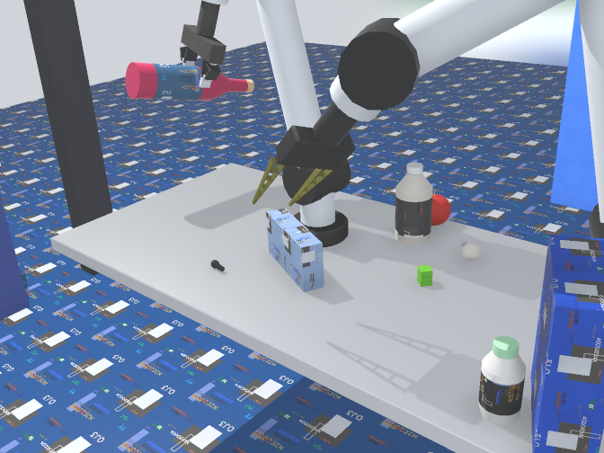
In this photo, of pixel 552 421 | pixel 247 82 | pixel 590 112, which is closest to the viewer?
pixel 552 421

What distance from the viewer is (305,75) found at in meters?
1.21

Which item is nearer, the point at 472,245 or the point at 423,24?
the point at 423,24

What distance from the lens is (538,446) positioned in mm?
758

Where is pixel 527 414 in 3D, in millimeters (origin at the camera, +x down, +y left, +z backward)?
(240, -287, -848)

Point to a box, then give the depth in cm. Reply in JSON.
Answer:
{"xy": [575, 345], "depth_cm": 69.1}

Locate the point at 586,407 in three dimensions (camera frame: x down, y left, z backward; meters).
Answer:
(0.195, -0.306, -0.719)

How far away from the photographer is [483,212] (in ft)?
9.32

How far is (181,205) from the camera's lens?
151.1 centimetres

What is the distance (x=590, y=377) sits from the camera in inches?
27.63

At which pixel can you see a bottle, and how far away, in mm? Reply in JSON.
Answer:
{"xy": [177, 83], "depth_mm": 1399}

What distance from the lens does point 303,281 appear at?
1.13 metres

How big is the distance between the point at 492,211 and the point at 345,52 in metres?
2.21

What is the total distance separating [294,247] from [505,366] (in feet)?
1.45

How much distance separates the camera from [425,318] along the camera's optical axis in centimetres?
105.3

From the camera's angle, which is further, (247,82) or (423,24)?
(247,82)

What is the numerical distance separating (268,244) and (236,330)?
297mm

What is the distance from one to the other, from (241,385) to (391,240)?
786 mm

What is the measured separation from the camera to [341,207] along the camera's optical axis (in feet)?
4.79
